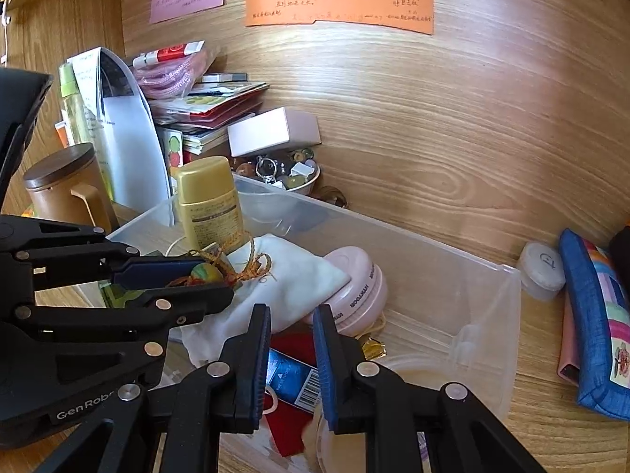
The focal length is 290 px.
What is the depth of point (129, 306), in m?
0.113
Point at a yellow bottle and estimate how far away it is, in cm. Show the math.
Location: (211, 203)
Endpoints: (177, 216), (238, 199)
Apparent span = sqrt((238 - 177)^2 + (216 - 199)^2) = 63 px
True span: about 4.8 cm
Depth = focal length * true span / apparent span = 290 * 4.8 / 63 = 22.1 cm
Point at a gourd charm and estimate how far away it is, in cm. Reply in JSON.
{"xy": [206, 272], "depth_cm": 15.8}
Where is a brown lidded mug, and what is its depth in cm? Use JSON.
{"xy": [62, 189], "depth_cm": 21.0}
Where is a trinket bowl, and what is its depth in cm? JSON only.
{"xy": [293, 170], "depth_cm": 29.1}
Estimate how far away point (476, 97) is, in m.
0.207
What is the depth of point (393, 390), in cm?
6.8
